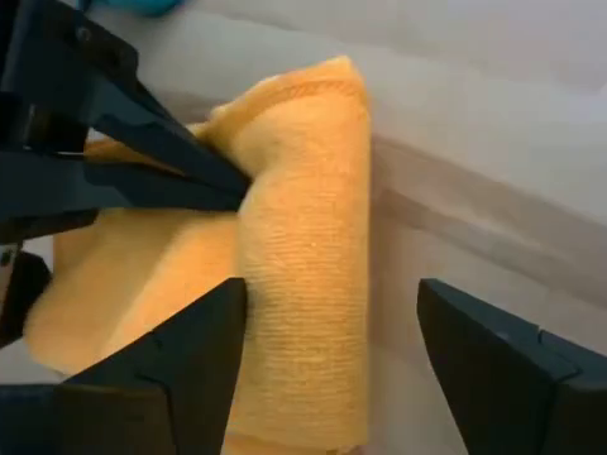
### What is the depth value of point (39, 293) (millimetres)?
About 170 mm.

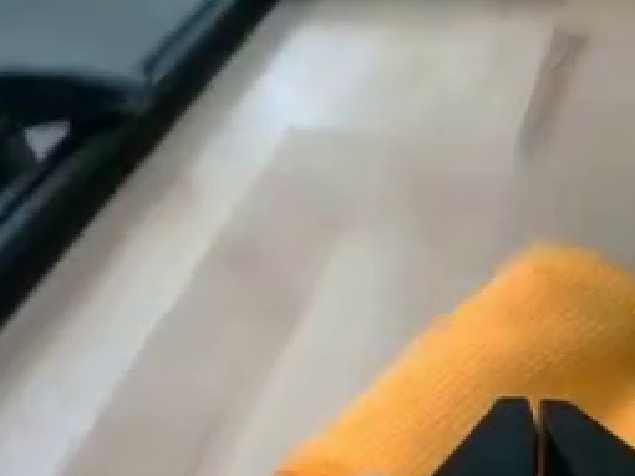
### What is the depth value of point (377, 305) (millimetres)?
About 236 mm.

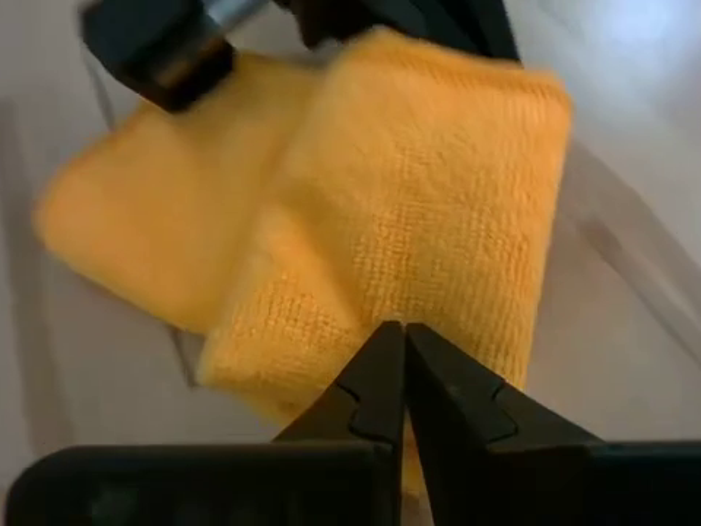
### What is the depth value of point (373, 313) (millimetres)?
About 105 mm.

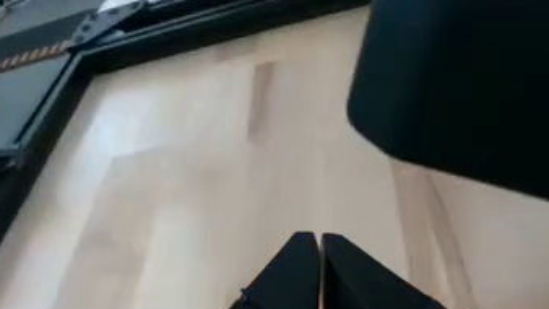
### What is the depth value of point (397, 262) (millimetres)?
About 218 mm.

